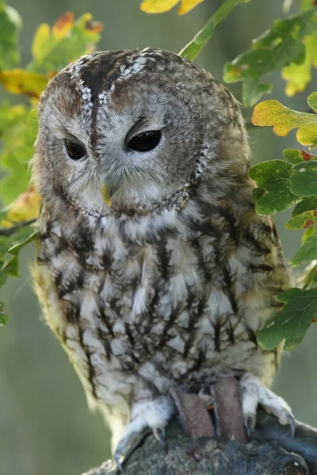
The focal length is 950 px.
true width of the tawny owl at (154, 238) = 15.5 cm
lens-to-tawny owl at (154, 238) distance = 63.1 cm
